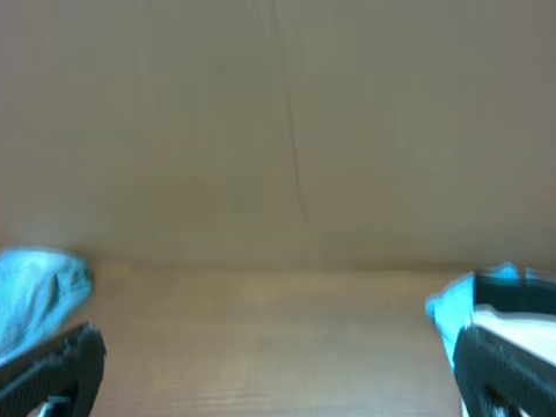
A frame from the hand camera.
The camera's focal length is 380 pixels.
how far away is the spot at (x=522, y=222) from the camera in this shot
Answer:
About 60cm.
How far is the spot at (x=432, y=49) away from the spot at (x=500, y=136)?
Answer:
About 16cm.
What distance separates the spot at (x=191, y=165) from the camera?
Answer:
About 60cm.
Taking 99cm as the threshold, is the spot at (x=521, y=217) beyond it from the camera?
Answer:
No.
